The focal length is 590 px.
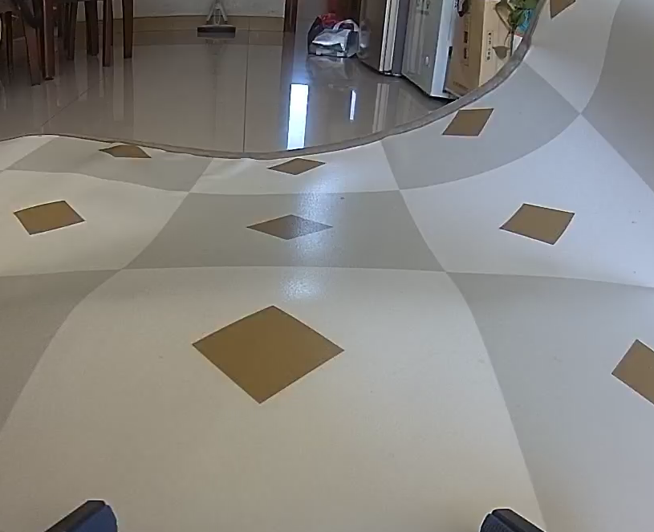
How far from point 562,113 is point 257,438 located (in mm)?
414

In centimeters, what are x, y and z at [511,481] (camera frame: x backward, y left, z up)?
(-17.2, -5.9, -6.5)

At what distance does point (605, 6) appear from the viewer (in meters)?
0.417

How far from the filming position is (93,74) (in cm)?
253.2

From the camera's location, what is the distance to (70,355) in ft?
0.703

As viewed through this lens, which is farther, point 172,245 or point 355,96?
point 355,96

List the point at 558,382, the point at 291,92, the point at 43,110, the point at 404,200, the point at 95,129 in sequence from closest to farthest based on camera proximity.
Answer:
the point at 558,382 → the point at 404,200 → the point at 95,129 → the point at 43,110 → the point at 291,92

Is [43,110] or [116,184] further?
[43,110]

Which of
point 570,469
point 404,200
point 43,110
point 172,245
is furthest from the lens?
point 43,110

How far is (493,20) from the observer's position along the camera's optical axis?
175.6 cm

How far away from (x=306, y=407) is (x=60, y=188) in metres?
0.347

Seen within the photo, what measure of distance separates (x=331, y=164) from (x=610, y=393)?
0.401 metres

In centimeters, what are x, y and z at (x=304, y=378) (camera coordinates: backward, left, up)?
(-21.1, 0.8, -4.0)

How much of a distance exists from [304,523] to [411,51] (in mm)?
2601

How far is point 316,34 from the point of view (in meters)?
3.363

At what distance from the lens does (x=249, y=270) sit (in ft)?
0.982

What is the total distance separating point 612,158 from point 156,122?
64.01 inches

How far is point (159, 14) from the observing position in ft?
13.945

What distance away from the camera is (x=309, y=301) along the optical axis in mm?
263

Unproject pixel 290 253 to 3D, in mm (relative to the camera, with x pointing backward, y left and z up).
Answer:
(-356, 22, 8)

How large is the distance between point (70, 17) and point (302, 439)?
3031 millimetres

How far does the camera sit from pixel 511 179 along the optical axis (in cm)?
46.5

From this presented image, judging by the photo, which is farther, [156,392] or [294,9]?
[294,9]
